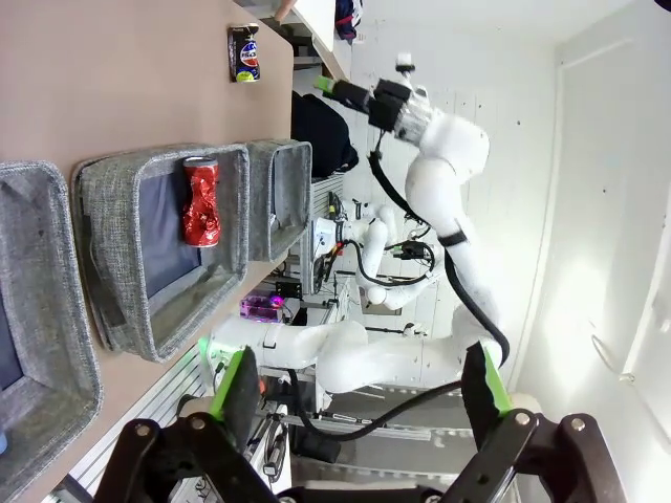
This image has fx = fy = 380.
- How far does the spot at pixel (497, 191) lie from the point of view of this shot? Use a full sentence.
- The camera's distance to the spot at pixel (497, 191) comes out to 328 cm.
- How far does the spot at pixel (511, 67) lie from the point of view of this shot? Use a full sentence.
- The camera's distance to the spot at pixel (511, 67) comes out to 296 cm.
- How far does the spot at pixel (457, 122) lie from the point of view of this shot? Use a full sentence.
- The camera's distance to the spot at pixel (457, 122) comes out to 63 cm.
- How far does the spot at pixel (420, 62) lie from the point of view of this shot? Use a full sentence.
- The camera's distance to the spot at pixel (420, 62) comes out to 313 cm.
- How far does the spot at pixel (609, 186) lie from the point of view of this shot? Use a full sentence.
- The camera's distance to the spot at pixel (609, 186) comes out to 213 cm.
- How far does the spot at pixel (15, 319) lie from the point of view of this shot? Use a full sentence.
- The camera's distance to the spot at pixel (15, 319) comes out to 24 cm.
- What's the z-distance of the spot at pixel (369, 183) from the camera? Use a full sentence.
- From the viewpoint of this photo, the spot at pixel (369, 183) is 350 cm away.
